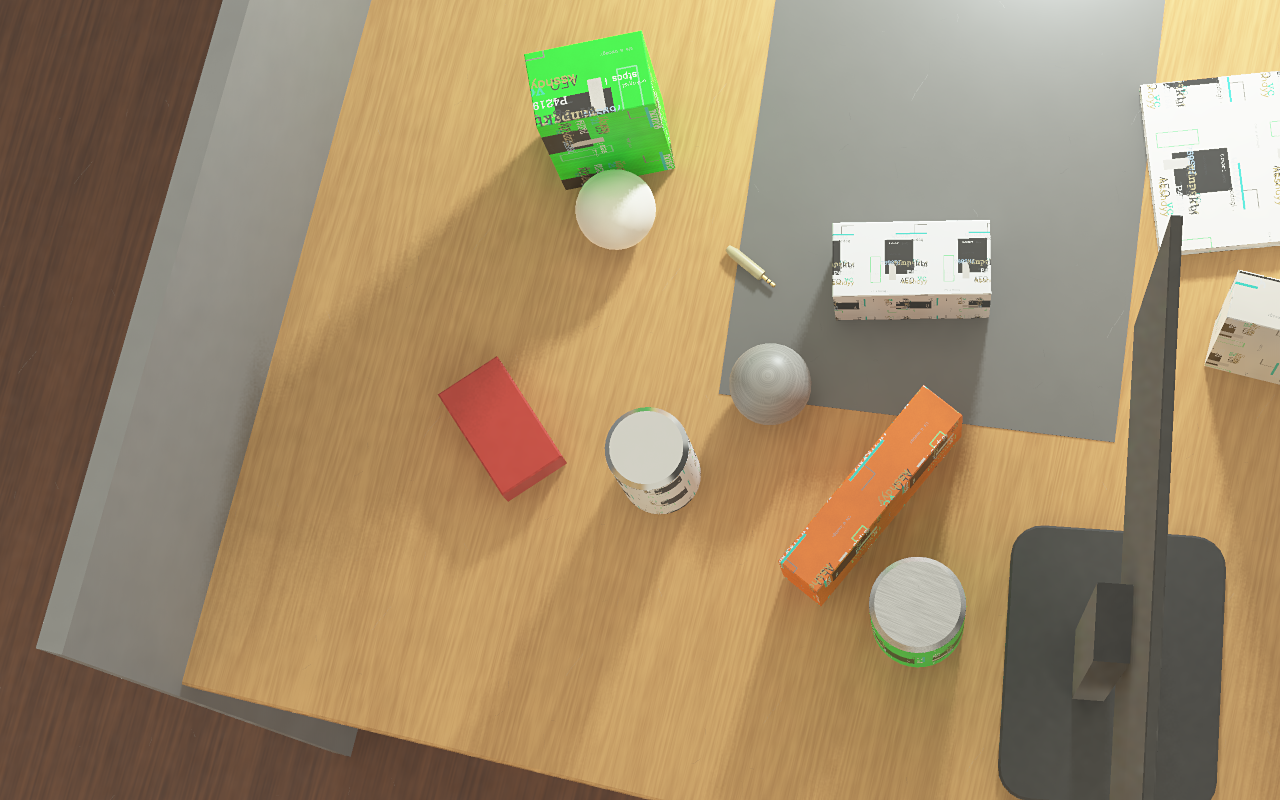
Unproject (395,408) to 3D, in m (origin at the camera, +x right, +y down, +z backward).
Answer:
(-0.205, 0.007, -2.194)

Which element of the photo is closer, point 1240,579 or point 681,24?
point 1240,579

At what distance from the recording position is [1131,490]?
6.332 ft

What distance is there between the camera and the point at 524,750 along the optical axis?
2123 millimetres

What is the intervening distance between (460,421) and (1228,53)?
70.7 centimetres

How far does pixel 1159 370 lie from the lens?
1732 millimetres

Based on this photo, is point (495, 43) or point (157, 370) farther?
point (495, 43)

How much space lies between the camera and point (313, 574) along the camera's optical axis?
7.124 ft

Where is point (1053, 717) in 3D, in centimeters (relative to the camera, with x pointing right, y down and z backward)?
(32.7, 25.1, -207.4)

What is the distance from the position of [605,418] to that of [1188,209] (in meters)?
0.51

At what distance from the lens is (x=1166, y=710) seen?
206.5cm

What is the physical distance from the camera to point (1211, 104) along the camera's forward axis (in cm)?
215.8

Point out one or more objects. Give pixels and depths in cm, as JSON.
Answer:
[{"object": "box", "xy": [872, 495], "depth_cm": 204.8}, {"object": "can", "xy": [653, 460], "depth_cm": 203.6}]

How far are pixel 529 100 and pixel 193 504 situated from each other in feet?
1.49

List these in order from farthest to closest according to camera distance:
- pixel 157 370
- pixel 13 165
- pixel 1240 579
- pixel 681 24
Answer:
pixel 13 165 → pixel 681 24 → pixel 1240 579 → pixel 157 370

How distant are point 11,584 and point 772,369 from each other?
114.9 cm

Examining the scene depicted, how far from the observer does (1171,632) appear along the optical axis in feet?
6.82

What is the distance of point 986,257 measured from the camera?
2.08 metres
